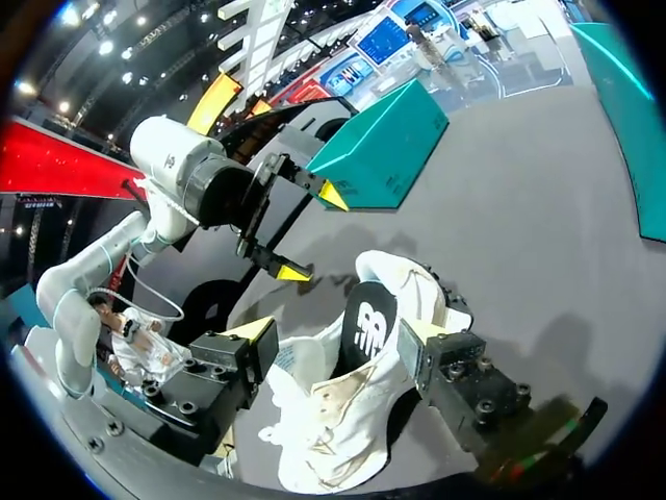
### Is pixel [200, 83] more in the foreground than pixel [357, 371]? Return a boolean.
False

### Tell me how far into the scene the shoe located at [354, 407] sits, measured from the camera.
120mm.

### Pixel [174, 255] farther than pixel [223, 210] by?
Close to 1854mm.

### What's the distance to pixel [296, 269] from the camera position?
The camera is 255mm from pixel [296, 269].

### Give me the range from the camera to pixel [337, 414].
119mm from the camera.

